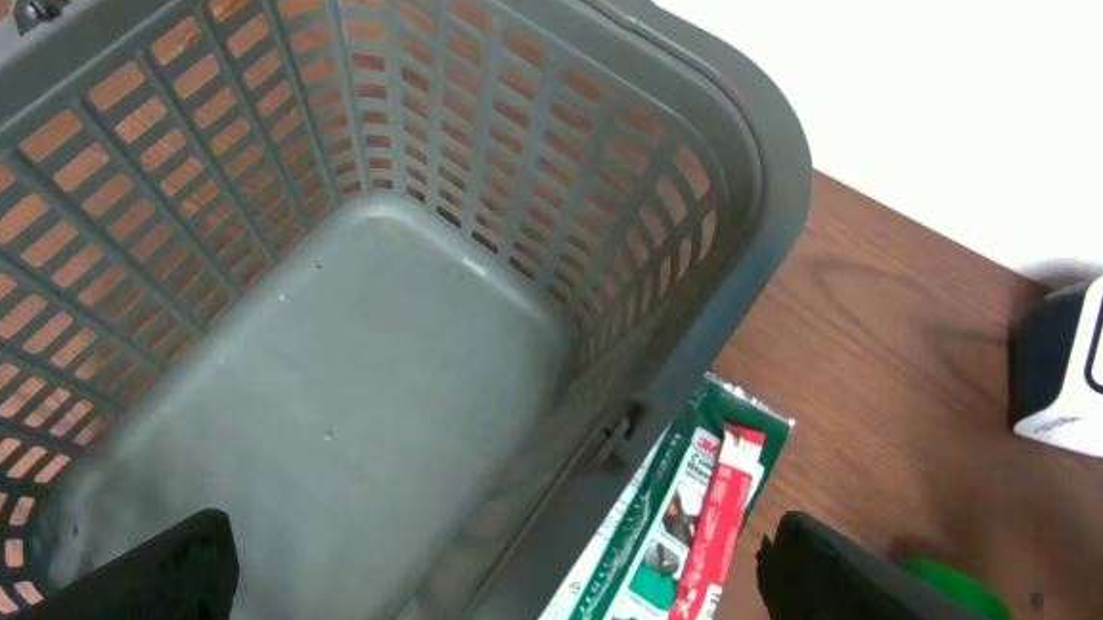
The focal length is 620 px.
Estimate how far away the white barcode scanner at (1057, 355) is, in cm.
50.2
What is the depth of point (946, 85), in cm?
46.2
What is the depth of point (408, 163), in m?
0.456
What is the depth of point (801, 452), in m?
0.484
